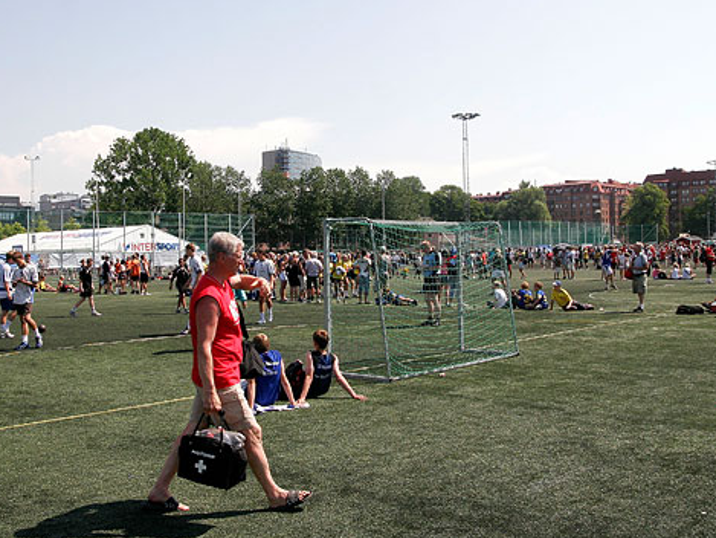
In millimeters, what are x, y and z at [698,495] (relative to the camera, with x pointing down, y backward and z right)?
(1615, -5571, 2420)

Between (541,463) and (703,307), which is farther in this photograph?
(703,307)

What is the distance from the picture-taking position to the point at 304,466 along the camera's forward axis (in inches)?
249

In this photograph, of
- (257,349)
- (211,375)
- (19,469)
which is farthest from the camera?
(257,349)

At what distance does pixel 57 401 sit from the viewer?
919cm

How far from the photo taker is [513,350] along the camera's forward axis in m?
13.1

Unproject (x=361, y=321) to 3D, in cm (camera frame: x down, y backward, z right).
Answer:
(139, -1986, 7)

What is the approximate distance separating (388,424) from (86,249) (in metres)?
38.3

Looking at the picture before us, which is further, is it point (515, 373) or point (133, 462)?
point (515, 373)

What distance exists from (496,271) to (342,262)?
48.1 ft

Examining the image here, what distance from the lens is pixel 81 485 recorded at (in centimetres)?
581

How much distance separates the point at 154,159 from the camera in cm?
7811

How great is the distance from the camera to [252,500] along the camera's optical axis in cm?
552

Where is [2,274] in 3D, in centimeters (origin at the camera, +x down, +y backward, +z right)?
(13, -1686, -825)

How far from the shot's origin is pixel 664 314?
19.9m

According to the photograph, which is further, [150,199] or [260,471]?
[150,199]

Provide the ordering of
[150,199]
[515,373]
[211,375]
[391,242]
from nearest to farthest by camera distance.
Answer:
[211,375]
[515,373]
[391,242]
[150,199]

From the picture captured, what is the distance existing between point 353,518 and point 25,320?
11416mm

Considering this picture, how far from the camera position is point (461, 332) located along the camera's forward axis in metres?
13.1

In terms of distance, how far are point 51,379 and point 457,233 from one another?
23.1ft

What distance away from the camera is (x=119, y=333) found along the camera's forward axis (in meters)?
16.9

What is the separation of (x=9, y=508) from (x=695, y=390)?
7.83 metres

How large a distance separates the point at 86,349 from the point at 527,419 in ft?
30.6
